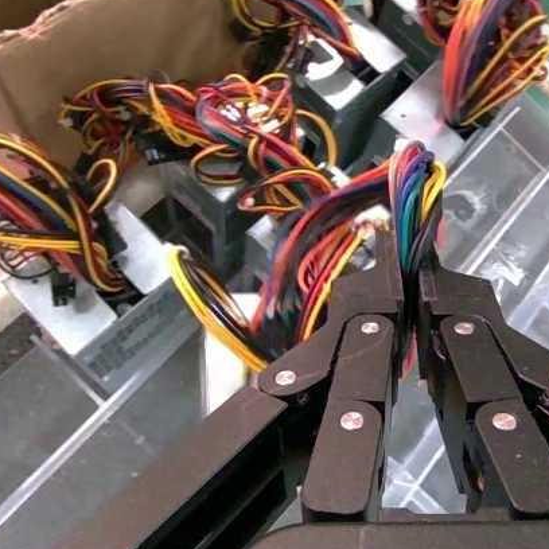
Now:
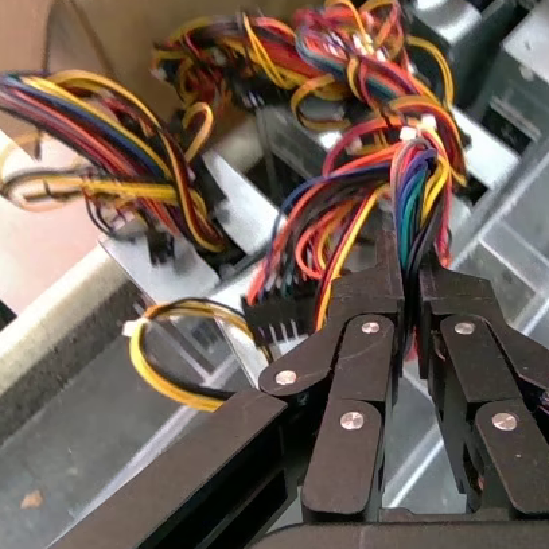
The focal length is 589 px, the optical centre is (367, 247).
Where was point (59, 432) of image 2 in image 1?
out of view
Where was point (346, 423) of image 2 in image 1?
on the gripper
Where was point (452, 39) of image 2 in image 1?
[338, 105]
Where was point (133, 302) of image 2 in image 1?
[31, 333]
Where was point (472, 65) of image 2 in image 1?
[358, 127]
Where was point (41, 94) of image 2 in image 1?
out of view
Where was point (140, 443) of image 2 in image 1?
[30, 468]
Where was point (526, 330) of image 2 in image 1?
hidden
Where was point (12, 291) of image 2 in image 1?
out of view
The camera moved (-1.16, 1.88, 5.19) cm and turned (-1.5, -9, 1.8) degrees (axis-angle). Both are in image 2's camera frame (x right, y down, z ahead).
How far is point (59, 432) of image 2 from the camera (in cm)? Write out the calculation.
In image 1: out of view, so can't triangulate
Depth ≈ 41.6 cm
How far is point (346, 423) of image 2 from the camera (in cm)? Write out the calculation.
In image 1: it moves with the camera, so can't triangulate
Depth ≈ 9.1 cm
